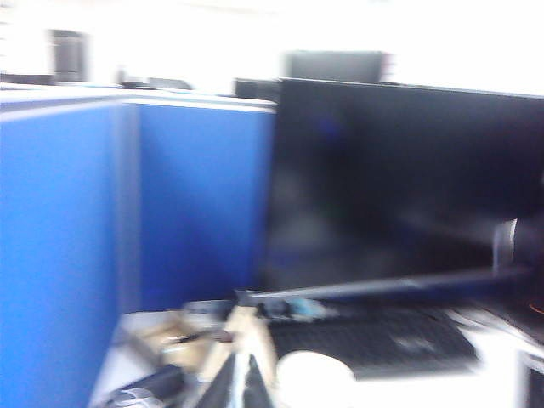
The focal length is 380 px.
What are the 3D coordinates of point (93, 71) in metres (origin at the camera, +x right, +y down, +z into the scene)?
(-1.200, -0.860, 2.503)

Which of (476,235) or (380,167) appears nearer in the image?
(380,167)

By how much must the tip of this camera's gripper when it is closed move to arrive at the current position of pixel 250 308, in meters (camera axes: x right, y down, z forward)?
(-0.038, 0.132, 0.535)

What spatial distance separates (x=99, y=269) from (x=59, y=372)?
6.98 inches

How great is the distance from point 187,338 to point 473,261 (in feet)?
1.904

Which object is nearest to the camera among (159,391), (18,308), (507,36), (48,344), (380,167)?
(18,308)

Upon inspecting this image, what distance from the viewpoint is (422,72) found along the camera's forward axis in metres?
2.488

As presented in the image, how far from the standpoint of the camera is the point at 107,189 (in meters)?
0.613

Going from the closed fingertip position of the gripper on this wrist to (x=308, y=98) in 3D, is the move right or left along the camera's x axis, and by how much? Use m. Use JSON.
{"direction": "right", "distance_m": 0.053}

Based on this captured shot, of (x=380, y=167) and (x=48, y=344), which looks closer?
(x=48, y=344)

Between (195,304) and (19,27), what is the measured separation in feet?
7.850

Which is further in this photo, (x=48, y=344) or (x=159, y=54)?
(x=159, y=54)

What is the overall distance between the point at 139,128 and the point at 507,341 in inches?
34.04

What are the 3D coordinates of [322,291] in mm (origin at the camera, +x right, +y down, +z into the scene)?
(77, 155, 689)

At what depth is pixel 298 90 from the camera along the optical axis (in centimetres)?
57.1

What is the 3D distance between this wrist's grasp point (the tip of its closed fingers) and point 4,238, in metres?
0.304

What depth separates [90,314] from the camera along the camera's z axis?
56.8 cm

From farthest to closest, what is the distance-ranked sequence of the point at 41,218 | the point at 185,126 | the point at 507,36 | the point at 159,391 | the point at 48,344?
the point at 507,36
the point at 185,126
the point at 159,391
the point at 48,344
the point at 41,218

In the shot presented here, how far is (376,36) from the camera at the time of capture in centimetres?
258.0

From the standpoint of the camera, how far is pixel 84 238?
20.37 inches

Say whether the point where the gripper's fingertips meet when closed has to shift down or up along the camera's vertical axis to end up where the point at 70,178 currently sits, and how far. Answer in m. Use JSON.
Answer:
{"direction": "up", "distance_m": 0.070}

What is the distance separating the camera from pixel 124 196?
28.36 inches

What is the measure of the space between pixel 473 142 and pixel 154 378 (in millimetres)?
663

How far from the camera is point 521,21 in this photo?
2047 mm

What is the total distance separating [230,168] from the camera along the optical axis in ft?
2.533

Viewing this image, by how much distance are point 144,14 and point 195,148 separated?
7.030 ft

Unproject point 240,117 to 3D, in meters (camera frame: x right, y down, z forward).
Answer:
(-0.075, -0.169, 0.744)
